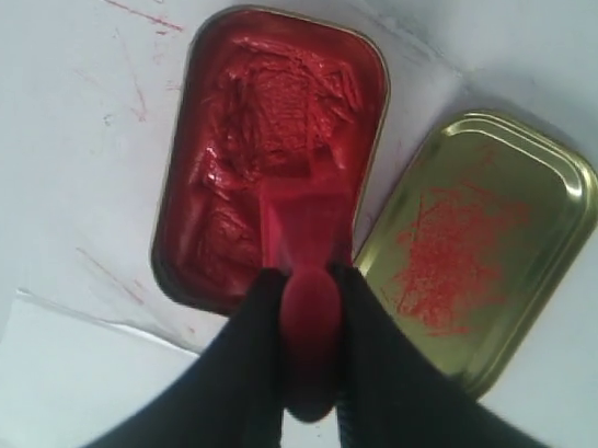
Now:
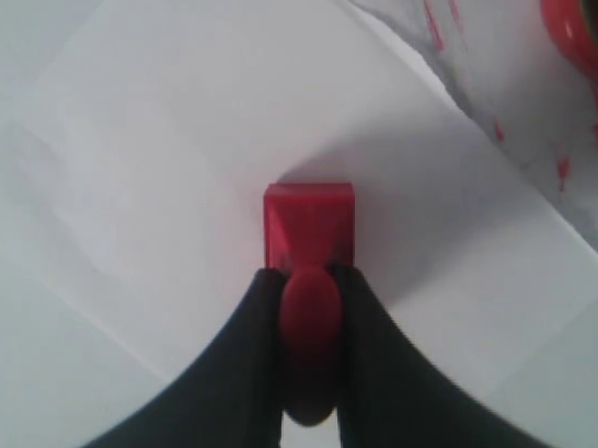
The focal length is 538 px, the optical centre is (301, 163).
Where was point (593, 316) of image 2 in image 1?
hidden
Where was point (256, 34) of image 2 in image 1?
[75, 337]
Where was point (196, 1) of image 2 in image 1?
[44, 334]
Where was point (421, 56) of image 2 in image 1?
[147, 317]
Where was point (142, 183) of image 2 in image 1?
[56, 417]
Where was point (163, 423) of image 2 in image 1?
on the gripper
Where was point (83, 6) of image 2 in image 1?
[0, 354]
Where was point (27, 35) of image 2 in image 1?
out of view
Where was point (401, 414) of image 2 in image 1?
on the gripper
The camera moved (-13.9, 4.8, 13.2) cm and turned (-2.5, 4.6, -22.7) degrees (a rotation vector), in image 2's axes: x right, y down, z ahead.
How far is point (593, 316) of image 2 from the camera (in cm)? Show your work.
In image 1: hidden, so can't triangulate
Depth by eye ≈ 13.0 cm
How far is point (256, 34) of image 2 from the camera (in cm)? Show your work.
In image 1: (75, 337)
Lens distortion: small
Without the rotation = (75, 337) rotated by (2.5, -4.6, 22.7) degrees = (-22, 207)
Shift in x = -22 − 256 = -278 px
Pixels from centre = -22 − 301 = -323 px
Depth = (focal length × move right − pixels from centre × move ahead) ÷ shift = (538 × (-13.9) − (-323) × 13.2) ÷ (-278) = (-7478.2 − (-4263.6)) ÷ (-278) = -3214.6 ÷ (-278) = 11.6 cm
